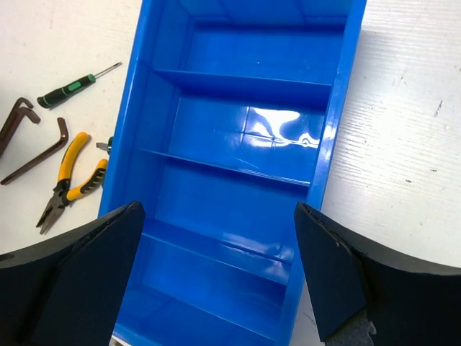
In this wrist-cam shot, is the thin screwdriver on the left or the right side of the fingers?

Left.

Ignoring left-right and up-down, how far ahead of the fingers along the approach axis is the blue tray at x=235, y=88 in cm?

Approximately 17.1 cm.

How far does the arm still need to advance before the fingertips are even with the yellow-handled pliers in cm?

Approximately 14.7 cm.

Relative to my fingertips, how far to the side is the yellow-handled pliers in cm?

Left 22.8 cm.

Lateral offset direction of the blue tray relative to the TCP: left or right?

Right.

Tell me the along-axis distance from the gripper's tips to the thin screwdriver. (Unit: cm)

Approximately 26.6 cm.

